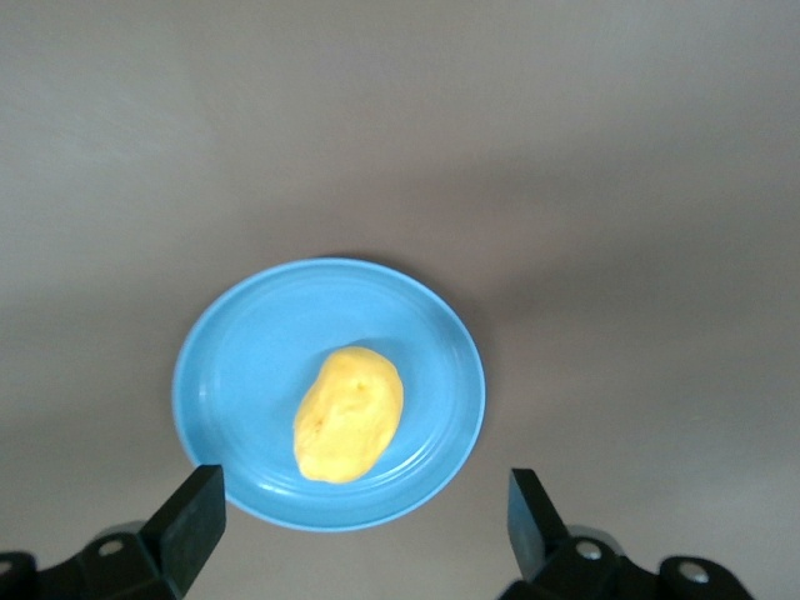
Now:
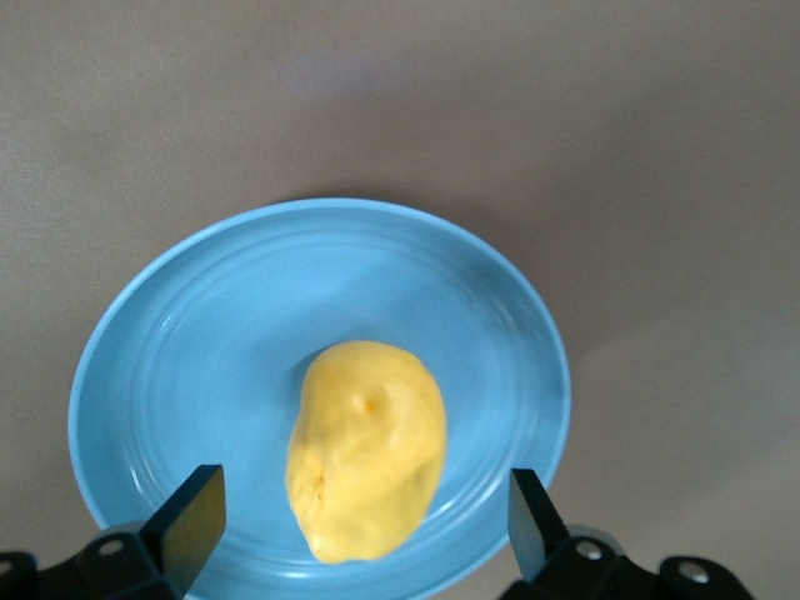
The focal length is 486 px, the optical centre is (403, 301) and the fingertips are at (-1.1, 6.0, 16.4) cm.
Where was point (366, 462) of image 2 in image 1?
[350, 417]
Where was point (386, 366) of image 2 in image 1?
[376, 367]
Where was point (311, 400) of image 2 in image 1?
[327, 375]
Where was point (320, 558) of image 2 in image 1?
[303, 471]
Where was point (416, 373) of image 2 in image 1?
[392, 375]
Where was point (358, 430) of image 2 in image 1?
[350, 398]
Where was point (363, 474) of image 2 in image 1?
[347, 424]
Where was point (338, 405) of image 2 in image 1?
[342, 381]
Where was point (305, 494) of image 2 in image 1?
[308, 428]
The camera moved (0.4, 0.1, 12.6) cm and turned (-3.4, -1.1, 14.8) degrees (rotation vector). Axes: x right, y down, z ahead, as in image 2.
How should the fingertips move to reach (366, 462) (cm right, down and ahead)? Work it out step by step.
Same point in image 1: (350, 417)
Lens distortion: small
Corrected for the turn = (350, 417) rotated by (3.4, 1.1, -14.8) degrees = (387, 395)
Shift in y = 395 - 462 = -67 px
Pixels from centre = 395 - 301 = 94 px
Depth = (focal length * move down - pixels from centre * move ahead) / shift = (486 * 0.1 - 94 * 12.6) / (-67) = (48.6 - 1184.4) / (-67) = -1135.8 / (-67) = 17.0 cm
Right of the camera = (x - centre x) * depth / focal length = (366 - 403) * 17.0 / 486 = -1.3 cm
Down from the camera = (y - centre y) * depth / focal length = (462 - 301) * 17.0 / 486 = 5.6 cm
Offset = (right, down, depth) - fingertips = (-1.3, 5.6, 17.0) - (-1.1, 6.0, 16.4) = (-0.2, -0.4, 0.6) cm
Is that point where the fingertips would close? maybe
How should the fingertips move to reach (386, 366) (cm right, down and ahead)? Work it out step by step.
Same point in image 1: (376, 367)
Lens distortion: small
Corrected for the turn = (376, 367) rotated by (3.4, 1.1, -14.8) degrees = (399, 342)
Shift in y = 342 - 366 = -24 px
Pixels from centre = 342 - 301 = 41 px
Depth = (focal length * move down - pixels from centre * move ahead) / shift = (486 * 0.1 - 41 * 12.6) / (-24) = (48.6 - 516.6) / (-24) = -468 / (-24) = 19.5 cm
Right of the camera = (x - centre x) * depth / focal length = (386 - 403) * 19.5 / 486 = -0.7 cm
Down from the camera = (y - centre y) * depth / focal length = (366 - 301) * 19.5 / 486 = 2.6 cm
Offset = (right, down, depth) - fingertips = (-0.7, 2.6, 19.5) - (-1.1, 6.0, 16.4) = (0.4, -3.4, 3.1) cm
Is that point where the fingertips would close? no
